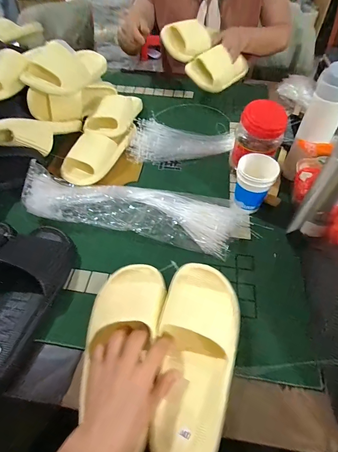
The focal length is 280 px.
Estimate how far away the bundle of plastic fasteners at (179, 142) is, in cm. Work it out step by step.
Edge pixels: (134, 132), (232, 149)
Actual size ≈ 24.5 cm
Size in pixels = √((232 − 134)² + (149 − 132)²) = 99 px
Depth = focal length × actual size ÷ size in pixels = 280 × 24.5 ÷ 99 = 69.3 cm
